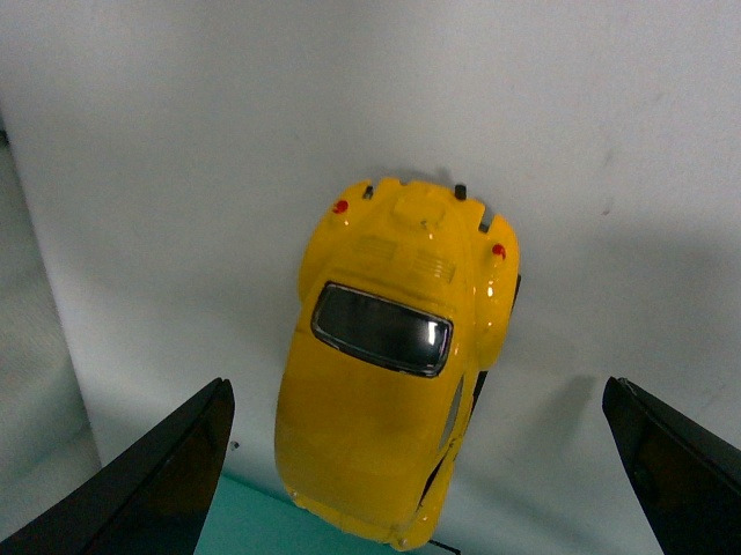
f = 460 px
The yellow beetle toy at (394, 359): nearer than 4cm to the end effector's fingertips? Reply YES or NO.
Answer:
YES
